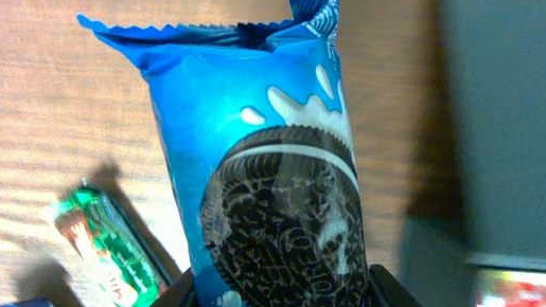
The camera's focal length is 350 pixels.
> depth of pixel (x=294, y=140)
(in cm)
6.7
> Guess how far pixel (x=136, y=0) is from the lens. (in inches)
7.8
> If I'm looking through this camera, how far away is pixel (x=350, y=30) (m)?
0.195
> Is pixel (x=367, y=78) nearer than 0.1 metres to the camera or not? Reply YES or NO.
NO
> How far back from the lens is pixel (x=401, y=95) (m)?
0.196
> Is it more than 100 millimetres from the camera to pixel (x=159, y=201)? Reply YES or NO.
YES
